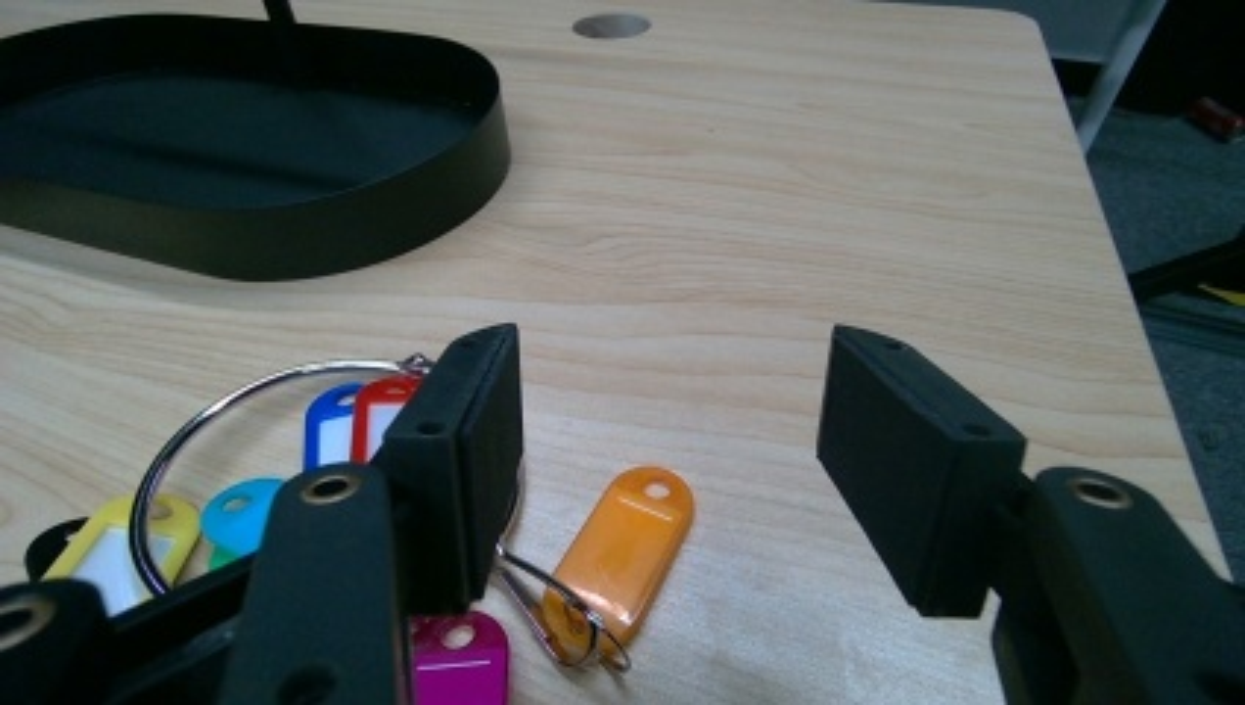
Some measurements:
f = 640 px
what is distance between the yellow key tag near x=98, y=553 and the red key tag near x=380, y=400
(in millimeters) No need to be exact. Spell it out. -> sixty-seven millimetres
